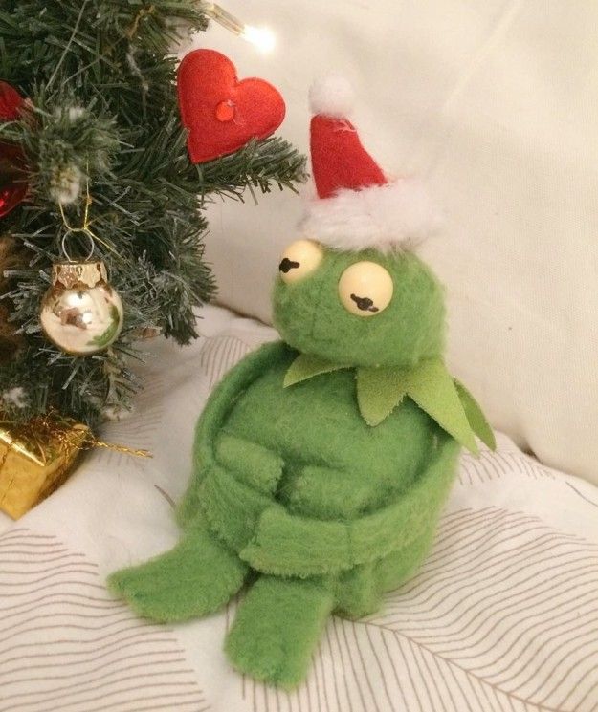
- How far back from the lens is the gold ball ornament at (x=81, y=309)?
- 0.372 meters
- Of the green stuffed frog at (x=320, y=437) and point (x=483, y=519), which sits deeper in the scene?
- point (x=483, y=519)
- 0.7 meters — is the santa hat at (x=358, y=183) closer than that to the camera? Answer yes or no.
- yes
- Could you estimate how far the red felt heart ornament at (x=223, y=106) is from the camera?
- 0.412 meters
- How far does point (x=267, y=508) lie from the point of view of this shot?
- 0.364 meters
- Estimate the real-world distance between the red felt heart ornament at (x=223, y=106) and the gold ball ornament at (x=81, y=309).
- 0.101 meters
